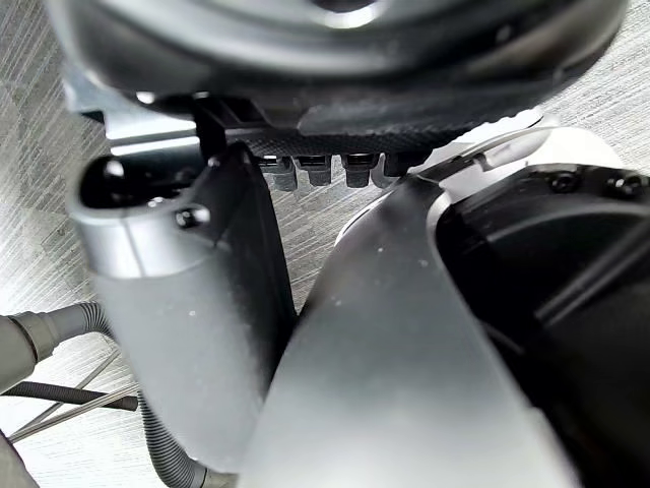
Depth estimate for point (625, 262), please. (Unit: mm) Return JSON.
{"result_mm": 84}
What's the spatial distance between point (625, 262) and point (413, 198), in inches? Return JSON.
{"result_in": 2.4}
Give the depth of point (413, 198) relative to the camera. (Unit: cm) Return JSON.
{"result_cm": 9.6}
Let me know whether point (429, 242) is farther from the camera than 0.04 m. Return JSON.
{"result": true}
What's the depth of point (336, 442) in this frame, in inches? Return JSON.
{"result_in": 1.9}
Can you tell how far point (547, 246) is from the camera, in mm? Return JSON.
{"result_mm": 101}
